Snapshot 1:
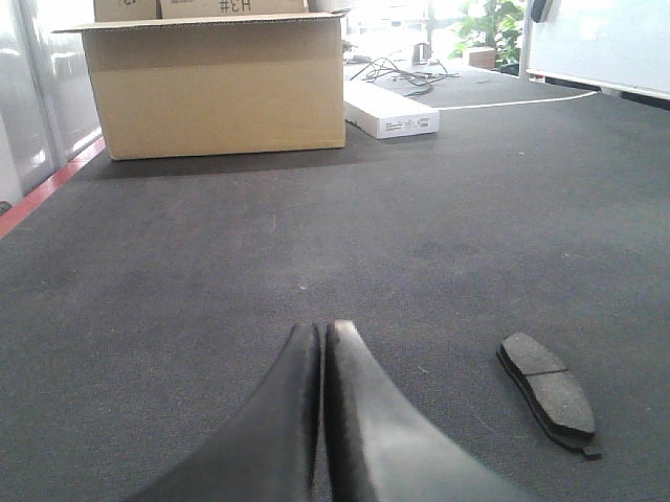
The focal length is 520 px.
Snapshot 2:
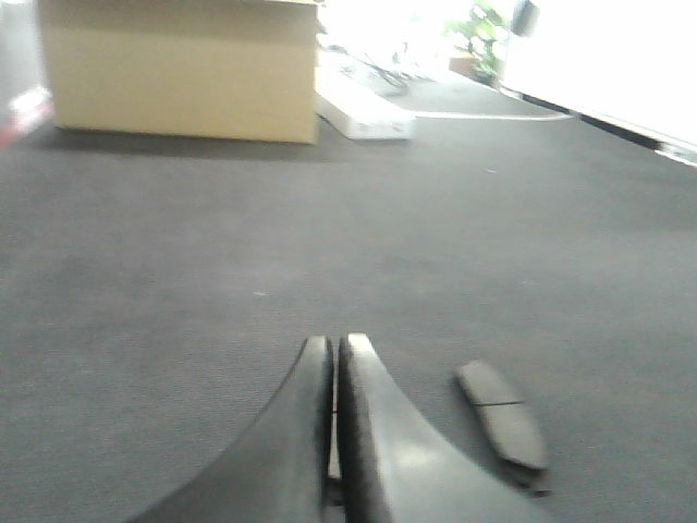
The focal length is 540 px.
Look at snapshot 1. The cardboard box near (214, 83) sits 0.96 metres from the camera.
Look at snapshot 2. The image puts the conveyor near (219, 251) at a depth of 0.58 metres.
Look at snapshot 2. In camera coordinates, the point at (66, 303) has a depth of 0.47 metres.
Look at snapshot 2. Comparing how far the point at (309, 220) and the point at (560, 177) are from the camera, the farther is the point at (560, 177).
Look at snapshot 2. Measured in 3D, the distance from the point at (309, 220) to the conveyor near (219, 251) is 0.14 metres.
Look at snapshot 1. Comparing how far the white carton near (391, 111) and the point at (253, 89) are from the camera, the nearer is the point at (253, 89).
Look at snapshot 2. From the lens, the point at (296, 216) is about 0.69 metres away.
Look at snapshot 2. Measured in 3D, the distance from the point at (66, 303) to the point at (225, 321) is 0.14 metres.
